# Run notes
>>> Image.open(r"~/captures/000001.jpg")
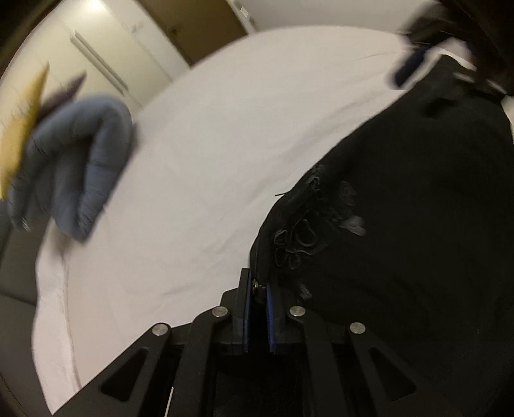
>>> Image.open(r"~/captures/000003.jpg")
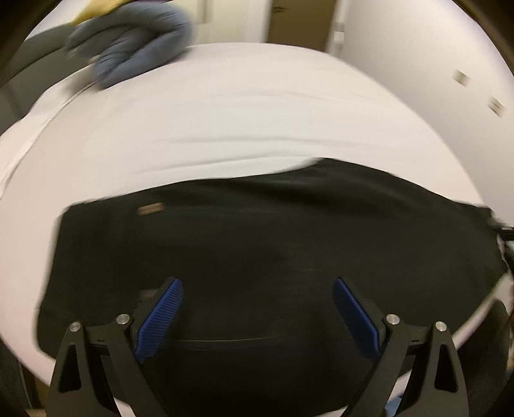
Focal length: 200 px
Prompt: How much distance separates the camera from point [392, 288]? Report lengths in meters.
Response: 0.15 metres from the camera.

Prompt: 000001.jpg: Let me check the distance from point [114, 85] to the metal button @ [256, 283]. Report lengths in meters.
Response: I get 2.32 metres.

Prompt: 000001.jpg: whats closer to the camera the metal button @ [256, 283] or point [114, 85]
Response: The metal button @ [256, 283], I think.

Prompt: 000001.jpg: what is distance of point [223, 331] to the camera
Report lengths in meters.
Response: It's 0.07 metres away.

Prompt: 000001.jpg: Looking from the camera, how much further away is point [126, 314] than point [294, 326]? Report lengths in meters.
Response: The gap is 0.16 metres.

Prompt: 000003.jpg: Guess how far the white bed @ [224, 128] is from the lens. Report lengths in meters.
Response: Roughly 0.28 metres.

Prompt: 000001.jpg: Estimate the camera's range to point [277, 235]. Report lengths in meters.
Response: Close to 0.13 metres.

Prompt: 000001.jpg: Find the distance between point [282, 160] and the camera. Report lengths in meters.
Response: It's roughly 0.22 metres from the lens.

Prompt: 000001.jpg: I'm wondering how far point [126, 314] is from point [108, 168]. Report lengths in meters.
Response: Best guess: 0.50 metres.

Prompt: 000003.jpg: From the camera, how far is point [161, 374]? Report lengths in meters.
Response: Roughly 0.11 metres from the viewpoint.

